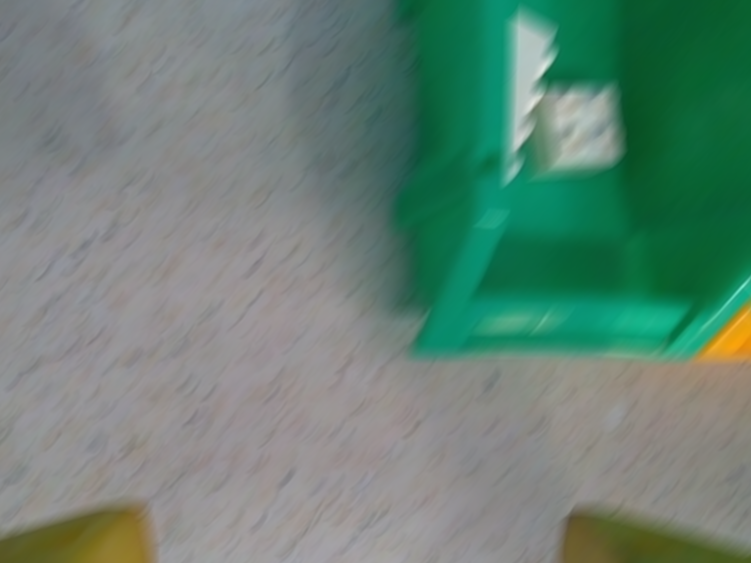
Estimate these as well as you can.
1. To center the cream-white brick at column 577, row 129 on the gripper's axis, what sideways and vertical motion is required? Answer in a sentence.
Slide 90 mm to the right and 28 mm up.
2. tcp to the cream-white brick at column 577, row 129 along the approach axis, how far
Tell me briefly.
About 192 mm.
